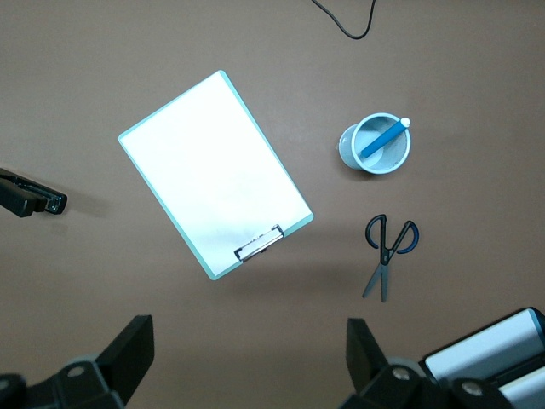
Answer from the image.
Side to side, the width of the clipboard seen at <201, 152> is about twenty-two centimetres.
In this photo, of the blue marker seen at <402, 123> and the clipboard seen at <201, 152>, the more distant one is the clipboard.
